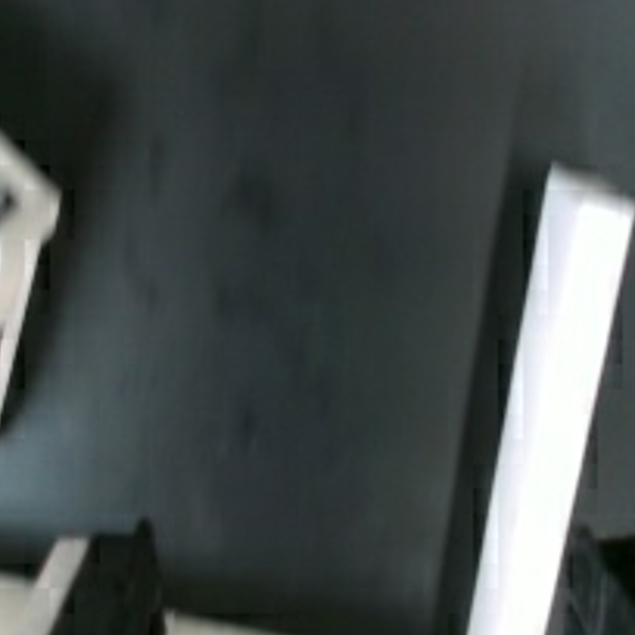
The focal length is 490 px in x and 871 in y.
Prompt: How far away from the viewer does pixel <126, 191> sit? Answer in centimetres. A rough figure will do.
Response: 21

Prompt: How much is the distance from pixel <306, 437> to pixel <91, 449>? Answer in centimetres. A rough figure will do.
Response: 10

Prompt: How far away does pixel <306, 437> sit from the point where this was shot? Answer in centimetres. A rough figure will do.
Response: 24

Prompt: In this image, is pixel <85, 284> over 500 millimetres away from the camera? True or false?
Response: false

